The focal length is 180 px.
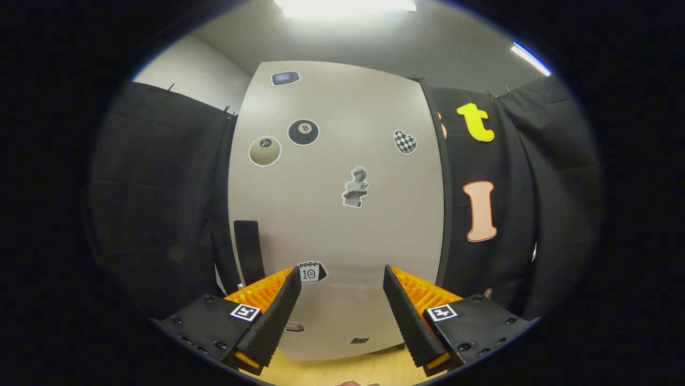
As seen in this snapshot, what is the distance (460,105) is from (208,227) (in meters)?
1.274

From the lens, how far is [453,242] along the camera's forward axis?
0.592 m

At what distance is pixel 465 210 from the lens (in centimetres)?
58.5

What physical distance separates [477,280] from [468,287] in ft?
0.175

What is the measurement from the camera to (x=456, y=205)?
59.6 centimetres

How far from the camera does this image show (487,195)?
21.91 inches

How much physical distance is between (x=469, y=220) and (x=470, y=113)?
1.880ft

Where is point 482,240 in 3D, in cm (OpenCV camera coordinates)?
(56.6, 19.3, 55.4)

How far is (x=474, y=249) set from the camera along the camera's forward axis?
0.563 meters

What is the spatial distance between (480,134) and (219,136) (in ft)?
3.842

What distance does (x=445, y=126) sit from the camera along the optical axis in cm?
61.5

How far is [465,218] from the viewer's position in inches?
22.97

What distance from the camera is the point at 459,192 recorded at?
0.595 metres

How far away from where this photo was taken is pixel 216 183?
0.570m

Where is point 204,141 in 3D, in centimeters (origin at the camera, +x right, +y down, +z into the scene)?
(-59.7, -28.3, 51.3)

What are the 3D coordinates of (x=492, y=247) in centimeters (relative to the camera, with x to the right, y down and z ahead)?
(62.6, 23.4, 53.6)

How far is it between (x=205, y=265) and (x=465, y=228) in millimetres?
1044

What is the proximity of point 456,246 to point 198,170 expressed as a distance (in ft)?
3.566
